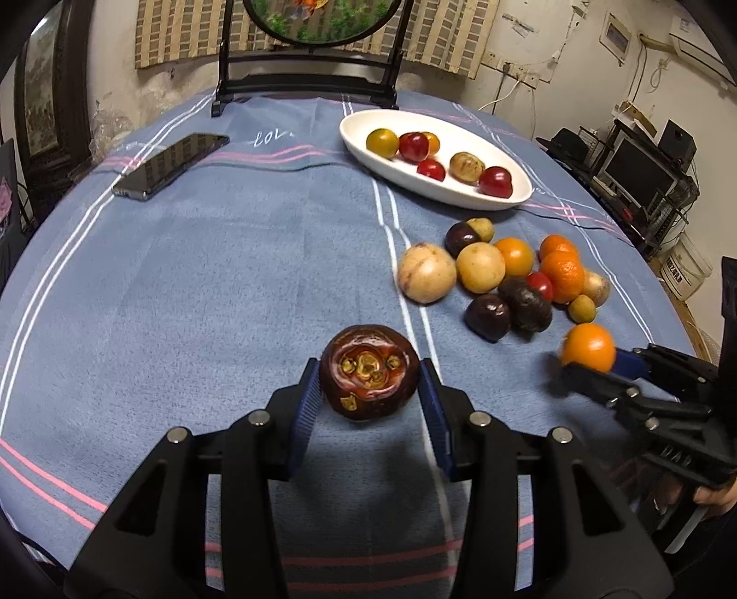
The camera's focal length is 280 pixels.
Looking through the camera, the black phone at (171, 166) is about 0.237 m away.
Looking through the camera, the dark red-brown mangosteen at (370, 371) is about 0.108 m away.
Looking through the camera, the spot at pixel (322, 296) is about 0.175 m away.
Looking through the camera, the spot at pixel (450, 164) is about 0.307 m away.
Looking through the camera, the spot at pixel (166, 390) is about 0.116 m away.
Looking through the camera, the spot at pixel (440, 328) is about 0.178 m away.
